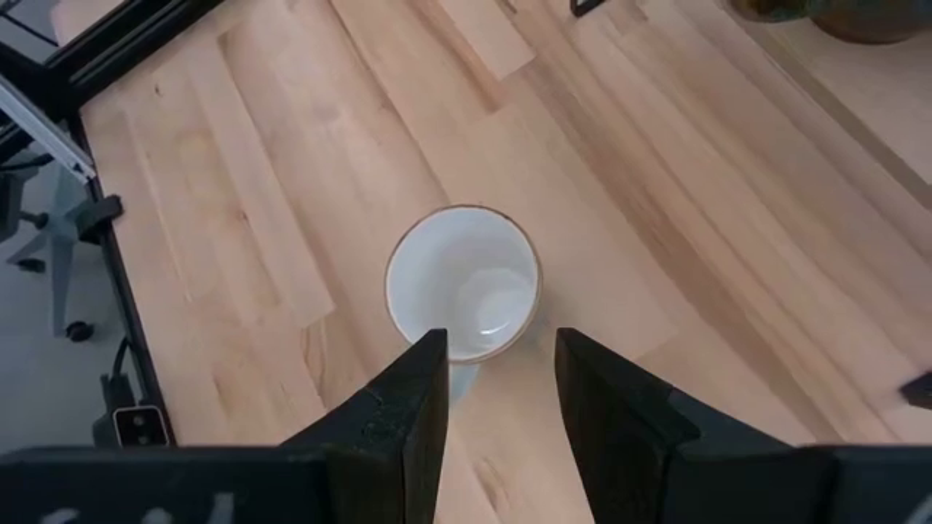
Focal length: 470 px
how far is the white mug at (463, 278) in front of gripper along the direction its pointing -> 26.3 centimetres
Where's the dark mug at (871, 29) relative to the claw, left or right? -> Right
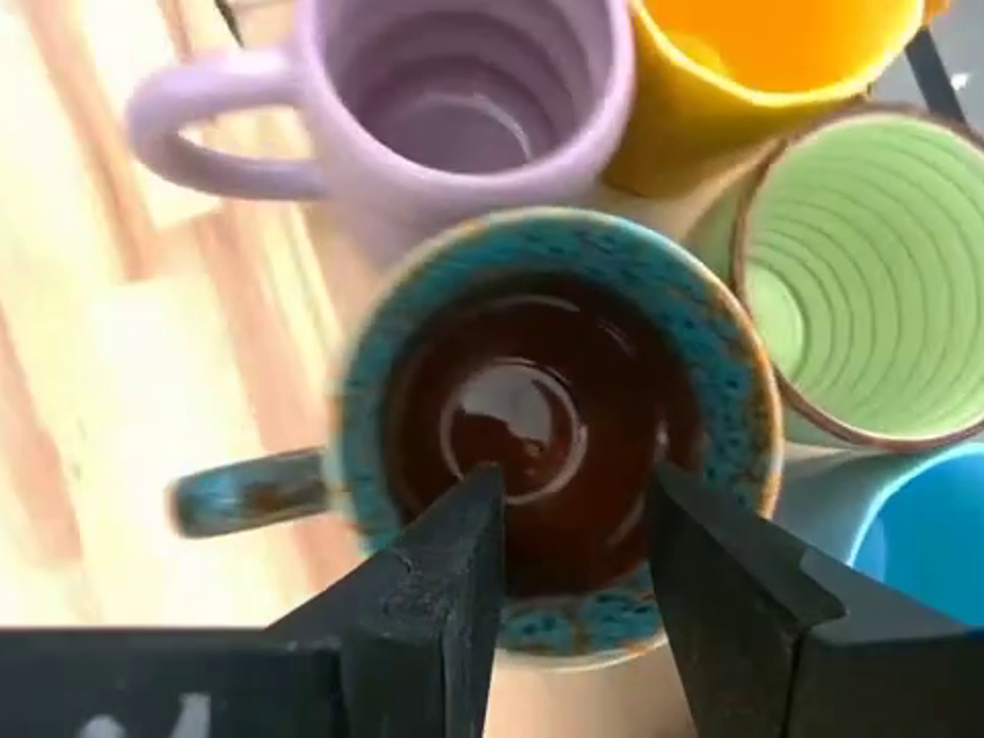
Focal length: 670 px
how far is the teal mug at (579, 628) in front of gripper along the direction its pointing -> 2.2 centimetres
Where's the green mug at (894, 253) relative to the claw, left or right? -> Right
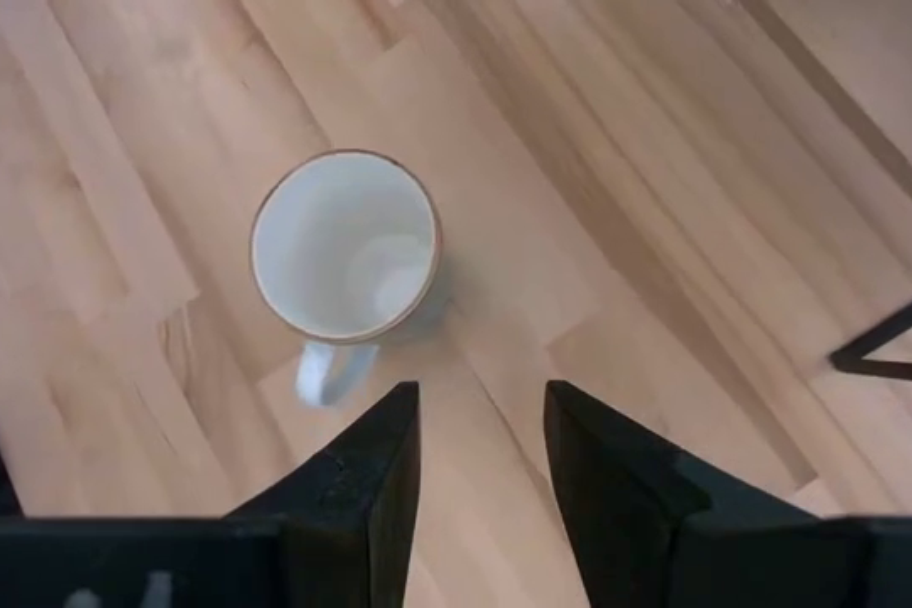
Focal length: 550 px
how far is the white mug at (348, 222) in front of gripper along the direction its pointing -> 21.2 centimetres
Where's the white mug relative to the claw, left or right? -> Left
